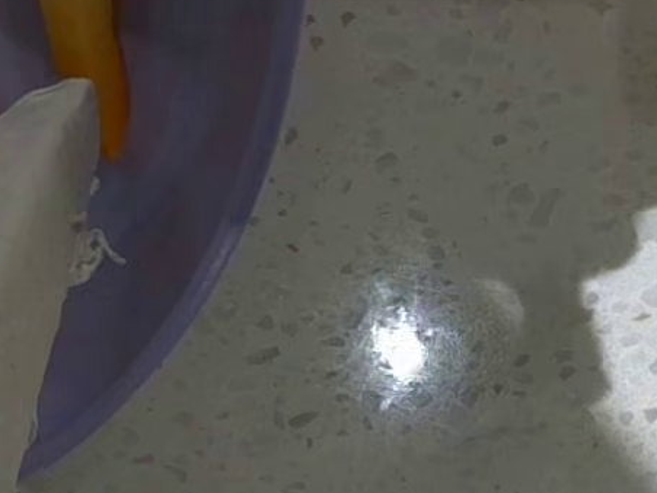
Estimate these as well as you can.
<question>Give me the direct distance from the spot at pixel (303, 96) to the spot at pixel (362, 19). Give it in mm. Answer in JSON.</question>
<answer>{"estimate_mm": 14}</answer>
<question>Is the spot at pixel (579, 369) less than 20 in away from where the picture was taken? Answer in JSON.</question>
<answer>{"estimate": true}</answer>
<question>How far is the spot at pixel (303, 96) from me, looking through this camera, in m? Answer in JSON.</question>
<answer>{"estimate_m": 0.136}</answer>
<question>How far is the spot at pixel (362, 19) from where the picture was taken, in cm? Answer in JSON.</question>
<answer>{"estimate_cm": 13.1}</answer>
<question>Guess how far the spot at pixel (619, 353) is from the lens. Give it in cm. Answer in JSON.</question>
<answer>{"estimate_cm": 15.8}</answer>
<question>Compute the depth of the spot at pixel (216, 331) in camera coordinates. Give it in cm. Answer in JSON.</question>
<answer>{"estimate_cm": 15.4}</answer>
